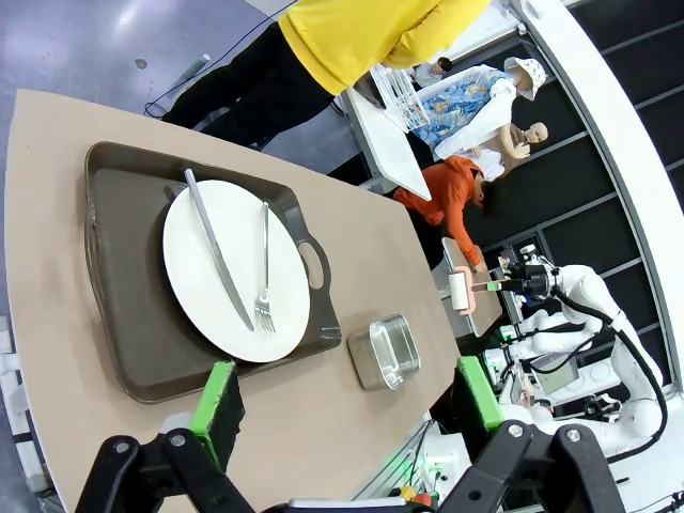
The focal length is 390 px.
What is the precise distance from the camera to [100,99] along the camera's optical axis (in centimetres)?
130.1

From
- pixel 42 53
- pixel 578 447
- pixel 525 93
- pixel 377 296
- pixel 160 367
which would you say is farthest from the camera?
pixel 525 93

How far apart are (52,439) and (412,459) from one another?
97.0cm

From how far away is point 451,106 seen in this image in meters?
2.02

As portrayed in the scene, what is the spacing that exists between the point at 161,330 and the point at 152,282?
5.5cm

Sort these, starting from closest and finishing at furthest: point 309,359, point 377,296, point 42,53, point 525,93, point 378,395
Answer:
point 309,359 → point 378,395 → point 377,296 → point 42,53 → point 525,93

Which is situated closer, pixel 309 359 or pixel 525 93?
pixel 309 359

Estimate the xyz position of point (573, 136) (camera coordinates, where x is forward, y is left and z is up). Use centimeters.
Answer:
(391.3, -278.4, 151.2)

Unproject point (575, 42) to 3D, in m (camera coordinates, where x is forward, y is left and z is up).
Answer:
(3.574, -2.855, 2.684)

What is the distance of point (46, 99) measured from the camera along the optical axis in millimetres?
327

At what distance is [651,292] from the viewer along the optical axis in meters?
3.53

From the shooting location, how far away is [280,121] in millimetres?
1184

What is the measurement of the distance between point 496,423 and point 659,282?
15.845 ft

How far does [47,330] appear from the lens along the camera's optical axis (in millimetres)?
273

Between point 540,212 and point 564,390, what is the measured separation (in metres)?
2.15

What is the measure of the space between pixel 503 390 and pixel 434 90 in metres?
1.86

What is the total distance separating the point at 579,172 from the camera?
12.920ft

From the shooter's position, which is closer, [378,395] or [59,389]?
[59,389]

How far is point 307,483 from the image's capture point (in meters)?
0.46

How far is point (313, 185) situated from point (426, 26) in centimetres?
59.3

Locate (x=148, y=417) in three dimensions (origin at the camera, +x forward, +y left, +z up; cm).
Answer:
(32.7, 19.0, -15.2)

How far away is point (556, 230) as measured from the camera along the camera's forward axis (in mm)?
4189

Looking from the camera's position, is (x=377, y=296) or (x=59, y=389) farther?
(x=377, y=296)
